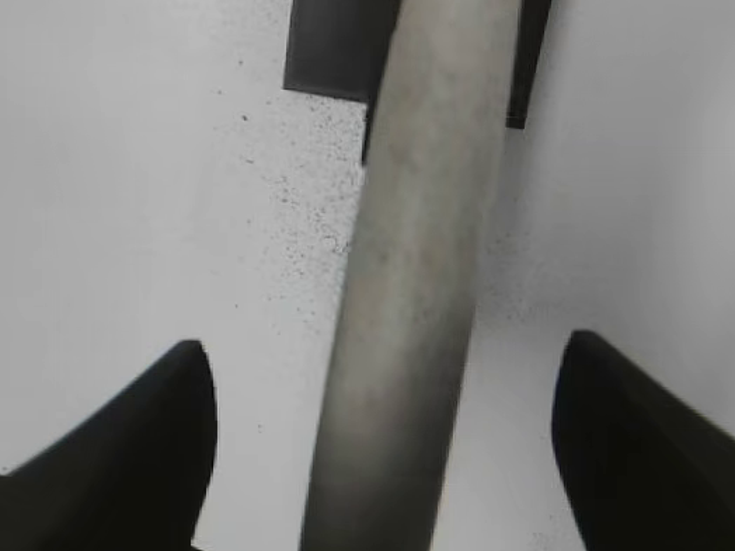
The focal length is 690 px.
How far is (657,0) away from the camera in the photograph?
211 mm

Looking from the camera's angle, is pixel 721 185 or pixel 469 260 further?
pixel 721 185

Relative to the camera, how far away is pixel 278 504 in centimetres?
27.4

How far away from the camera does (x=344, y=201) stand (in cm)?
23.5

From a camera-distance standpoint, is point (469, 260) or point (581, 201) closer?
point (469, 260)

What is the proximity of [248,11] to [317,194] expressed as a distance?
62 millimetres

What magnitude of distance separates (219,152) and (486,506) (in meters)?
0.168

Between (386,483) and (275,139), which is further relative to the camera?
(275,139)

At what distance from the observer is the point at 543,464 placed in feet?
0.872

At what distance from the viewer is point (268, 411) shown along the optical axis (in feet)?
0.856

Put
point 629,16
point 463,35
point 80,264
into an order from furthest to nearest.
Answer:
point 80,264
point 629,16
point 463,35

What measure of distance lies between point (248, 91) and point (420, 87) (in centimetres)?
15.0

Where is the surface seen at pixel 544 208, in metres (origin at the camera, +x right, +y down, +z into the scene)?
(0.061, -0.023, 0.233)

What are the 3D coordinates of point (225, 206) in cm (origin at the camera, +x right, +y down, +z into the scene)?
(-4.9, -2.4, 23.7)

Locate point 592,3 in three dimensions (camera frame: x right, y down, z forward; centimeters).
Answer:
(7.1, -8.6, 21.2)

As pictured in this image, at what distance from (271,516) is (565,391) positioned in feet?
0.628

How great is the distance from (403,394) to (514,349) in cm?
16.7

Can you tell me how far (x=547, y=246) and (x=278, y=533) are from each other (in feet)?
0.505

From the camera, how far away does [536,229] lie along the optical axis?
0.774ft

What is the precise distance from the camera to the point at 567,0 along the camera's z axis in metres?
0.212

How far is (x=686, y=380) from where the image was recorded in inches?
9.94

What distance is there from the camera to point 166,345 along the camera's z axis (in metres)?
0.253

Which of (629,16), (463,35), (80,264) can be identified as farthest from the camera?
(80,264)
